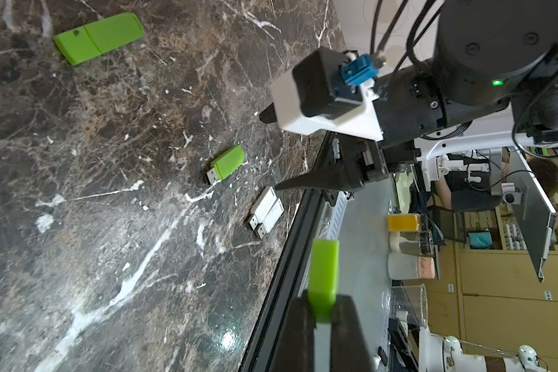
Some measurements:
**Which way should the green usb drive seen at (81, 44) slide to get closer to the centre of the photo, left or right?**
Right

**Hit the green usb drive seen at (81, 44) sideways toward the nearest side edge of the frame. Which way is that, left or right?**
Left

